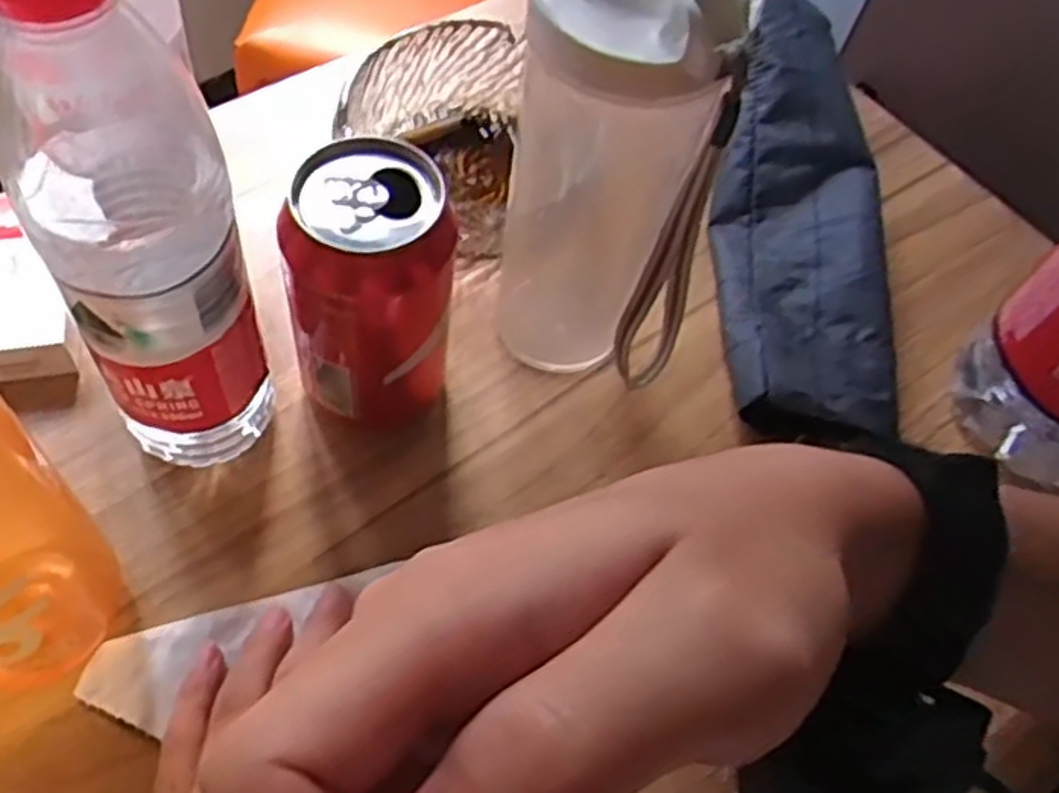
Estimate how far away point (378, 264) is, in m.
0.329
